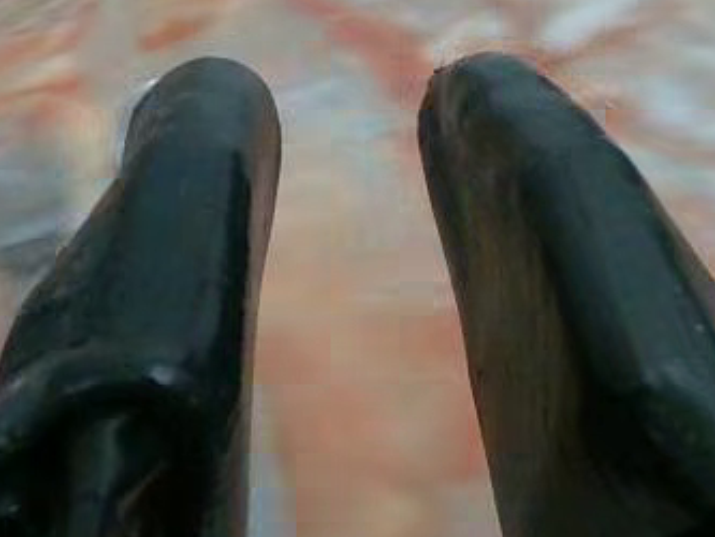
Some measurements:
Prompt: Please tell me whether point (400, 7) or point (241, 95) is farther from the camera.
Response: point (400, 7)

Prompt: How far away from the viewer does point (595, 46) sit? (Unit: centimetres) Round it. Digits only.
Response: 30

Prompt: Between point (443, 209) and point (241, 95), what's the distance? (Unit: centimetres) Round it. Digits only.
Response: 3

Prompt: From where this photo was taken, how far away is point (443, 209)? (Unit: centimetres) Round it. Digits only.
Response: 10

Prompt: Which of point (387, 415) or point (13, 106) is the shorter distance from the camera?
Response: point (387, 415)

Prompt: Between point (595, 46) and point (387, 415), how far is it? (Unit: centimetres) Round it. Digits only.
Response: 17

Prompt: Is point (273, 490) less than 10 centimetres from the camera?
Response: nope

